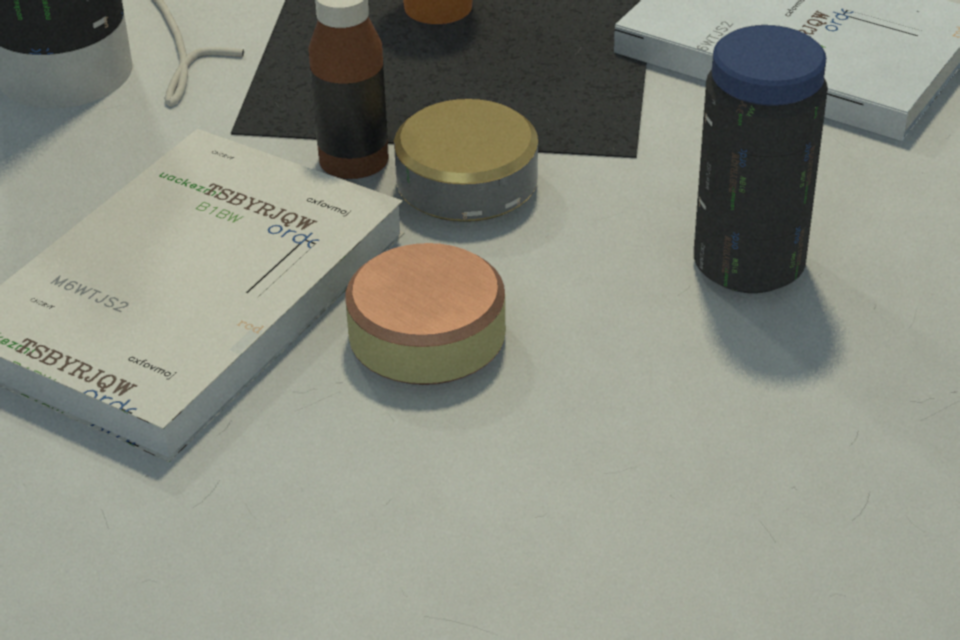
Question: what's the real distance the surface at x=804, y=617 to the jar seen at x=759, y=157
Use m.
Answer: Approximately 0.248 meters.

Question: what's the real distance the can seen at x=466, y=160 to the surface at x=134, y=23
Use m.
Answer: Approximately 0.321 meters.

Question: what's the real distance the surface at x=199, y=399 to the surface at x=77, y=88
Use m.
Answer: Approximately 0.323 meters.

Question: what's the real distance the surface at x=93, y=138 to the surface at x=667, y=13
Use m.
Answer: Approximately 0.381 meters.

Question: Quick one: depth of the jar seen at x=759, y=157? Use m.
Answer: Approximately 0.941 meters.

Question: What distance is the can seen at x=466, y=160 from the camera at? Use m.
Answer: Approximately 1.046 meters.

